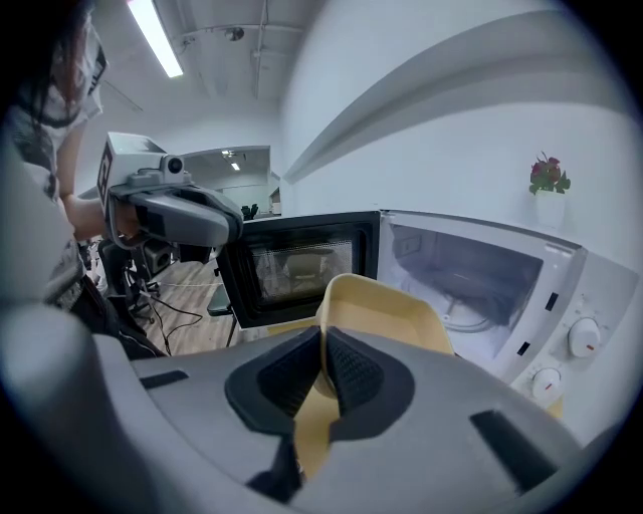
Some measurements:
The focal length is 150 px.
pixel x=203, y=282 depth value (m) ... 1.95
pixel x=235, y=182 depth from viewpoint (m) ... 4.38
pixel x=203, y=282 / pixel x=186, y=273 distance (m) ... 0.74
